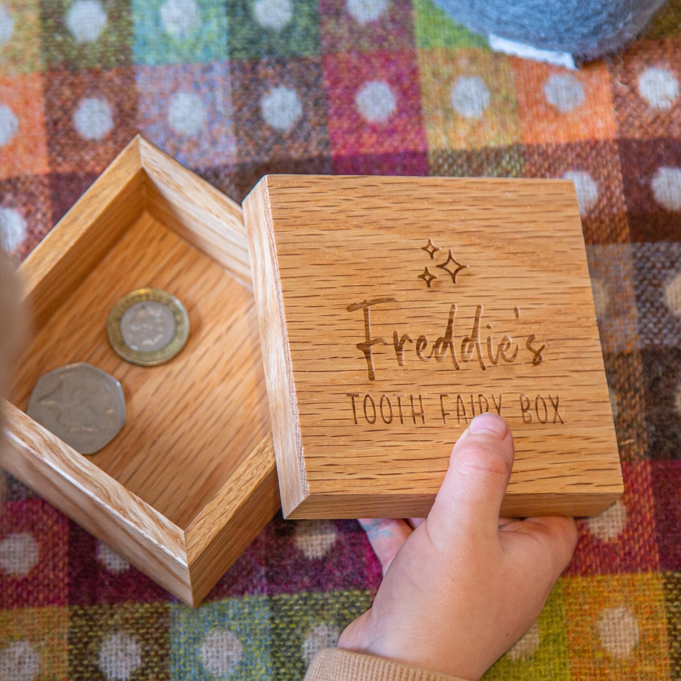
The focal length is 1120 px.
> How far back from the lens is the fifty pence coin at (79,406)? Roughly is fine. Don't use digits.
three hundred ten millimetres
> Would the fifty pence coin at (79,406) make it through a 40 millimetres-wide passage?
yes
